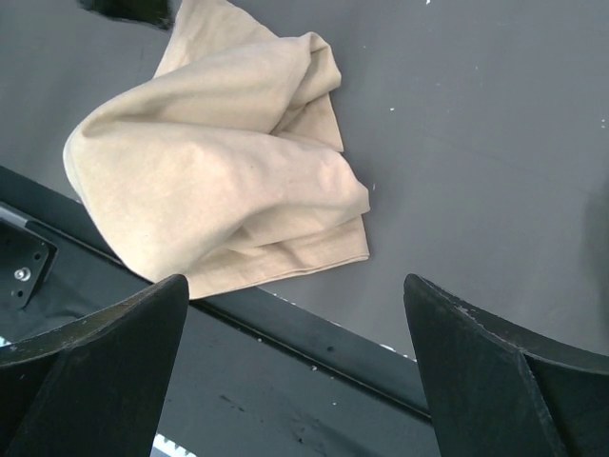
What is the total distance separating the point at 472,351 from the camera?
9.1 cm

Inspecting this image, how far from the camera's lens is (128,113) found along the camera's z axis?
267 mm

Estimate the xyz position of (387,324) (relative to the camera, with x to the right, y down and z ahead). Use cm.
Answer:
(7.0, 7.8, 31.4)

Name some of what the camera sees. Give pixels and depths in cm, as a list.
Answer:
- tan t-shirt (220, 182): 25.7 cm

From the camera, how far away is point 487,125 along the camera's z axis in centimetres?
31.6

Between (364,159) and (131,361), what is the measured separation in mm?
272

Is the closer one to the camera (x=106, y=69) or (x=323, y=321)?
(x=323, y=321)

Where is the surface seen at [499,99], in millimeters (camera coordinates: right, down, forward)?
(167, -113, 317)

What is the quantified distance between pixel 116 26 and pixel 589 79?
18.00 inches

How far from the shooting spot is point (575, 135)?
303 mm

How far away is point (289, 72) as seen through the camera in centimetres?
29.5

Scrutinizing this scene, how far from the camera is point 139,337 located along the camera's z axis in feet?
0.339

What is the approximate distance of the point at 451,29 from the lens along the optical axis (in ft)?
1.084

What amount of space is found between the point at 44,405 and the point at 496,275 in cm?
31.2

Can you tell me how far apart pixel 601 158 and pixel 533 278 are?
0.112 meters

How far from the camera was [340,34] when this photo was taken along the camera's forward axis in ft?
1.144

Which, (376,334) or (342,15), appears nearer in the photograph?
(376,334)
